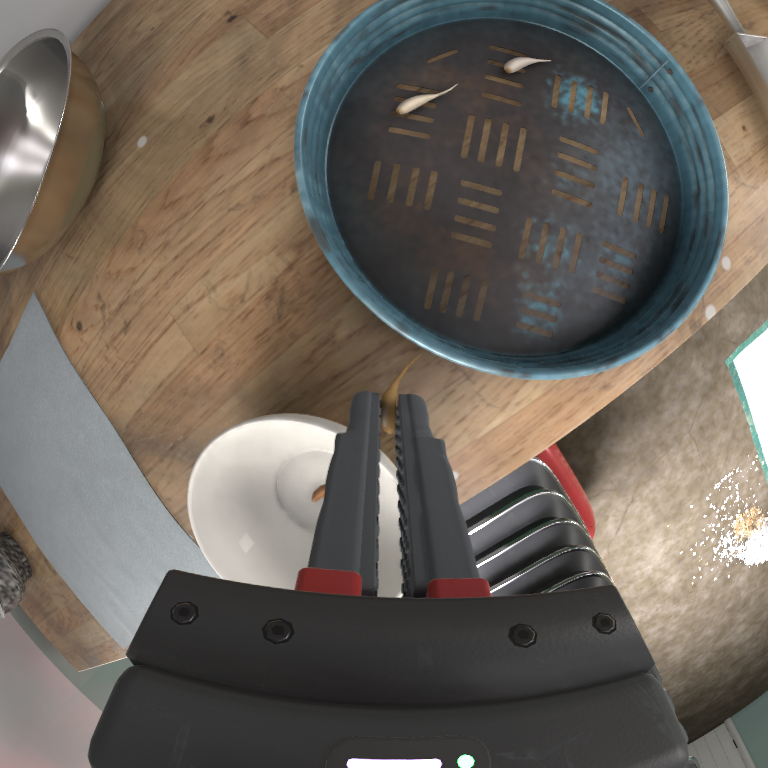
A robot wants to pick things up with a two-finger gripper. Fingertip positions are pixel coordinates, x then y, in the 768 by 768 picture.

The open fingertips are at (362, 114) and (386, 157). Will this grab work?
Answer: No

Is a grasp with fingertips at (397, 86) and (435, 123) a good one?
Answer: Yes

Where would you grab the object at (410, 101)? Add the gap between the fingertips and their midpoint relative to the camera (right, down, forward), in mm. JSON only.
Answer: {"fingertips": [[410, 91], [424, 122]], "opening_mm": 27, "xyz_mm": [22, -182, 217]}

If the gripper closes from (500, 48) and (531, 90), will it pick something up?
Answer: Yes

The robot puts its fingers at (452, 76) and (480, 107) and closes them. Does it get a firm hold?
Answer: No

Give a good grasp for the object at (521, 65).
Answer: [[512, 49], [537, 80]]

